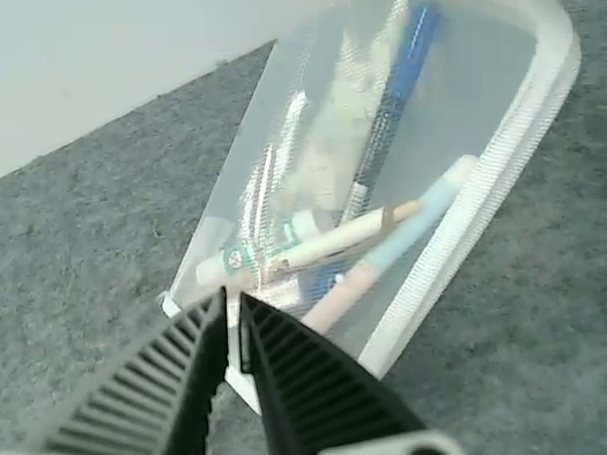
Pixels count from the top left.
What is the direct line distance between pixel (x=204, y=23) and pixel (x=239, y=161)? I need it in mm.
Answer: That's roughly 201 mm.
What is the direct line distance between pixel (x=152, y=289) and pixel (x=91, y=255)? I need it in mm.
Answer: That's roughly 58 mm.
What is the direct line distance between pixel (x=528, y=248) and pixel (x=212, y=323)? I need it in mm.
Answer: That's roughly 217 mm.
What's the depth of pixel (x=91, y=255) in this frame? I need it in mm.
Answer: Somewhere near 337 mm.
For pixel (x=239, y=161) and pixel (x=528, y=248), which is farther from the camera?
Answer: pixel (x=239, y=161)
